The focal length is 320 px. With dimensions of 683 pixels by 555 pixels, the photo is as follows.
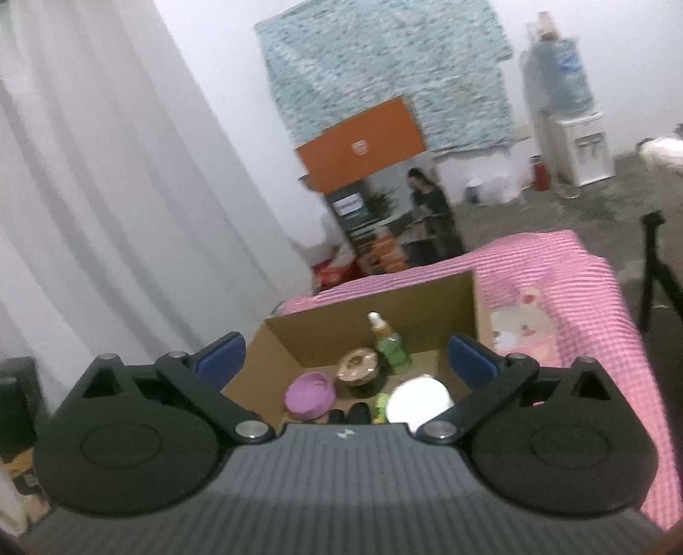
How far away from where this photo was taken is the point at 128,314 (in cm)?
103.8

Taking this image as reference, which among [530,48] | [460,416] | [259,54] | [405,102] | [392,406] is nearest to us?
[460,416]

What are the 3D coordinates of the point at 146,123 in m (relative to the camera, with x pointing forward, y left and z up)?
(1.219, 0.971, 0.685)

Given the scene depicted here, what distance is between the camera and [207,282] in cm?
139.5

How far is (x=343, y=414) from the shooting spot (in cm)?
37.3

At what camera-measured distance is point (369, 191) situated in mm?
1196

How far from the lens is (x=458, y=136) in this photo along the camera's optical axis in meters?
1.605

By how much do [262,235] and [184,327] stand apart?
61.9 cm

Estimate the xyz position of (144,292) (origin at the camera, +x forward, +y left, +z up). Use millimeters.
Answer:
(1119, 828, -115)

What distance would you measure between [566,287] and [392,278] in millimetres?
312

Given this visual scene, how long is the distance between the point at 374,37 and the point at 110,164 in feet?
4.795

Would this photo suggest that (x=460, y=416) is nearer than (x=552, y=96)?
Yes

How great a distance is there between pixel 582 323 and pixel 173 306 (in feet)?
4.536

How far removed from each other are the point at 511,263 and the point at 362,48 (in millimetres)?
1566

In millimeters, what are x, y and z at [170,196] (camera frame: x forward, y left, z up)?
(1308, 821, 318)

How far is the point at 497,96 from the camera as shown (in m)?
1.414

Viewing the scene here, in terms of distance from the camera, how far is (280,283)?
1.753 m

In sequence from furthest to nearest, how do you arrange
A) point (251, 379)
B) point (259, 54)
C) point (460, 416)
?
point (259, 54), point (251, 379), point (460, 416)

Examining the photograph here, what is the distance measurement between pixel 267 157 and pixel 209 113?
15.84 inches

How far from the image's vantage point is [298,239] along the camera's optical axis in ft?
5.407

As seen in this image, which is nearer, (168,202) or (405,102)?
(405,102)

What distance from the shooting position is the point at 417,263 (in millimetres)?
1328

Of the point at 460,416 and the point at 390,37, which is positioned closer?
the point at 460,416
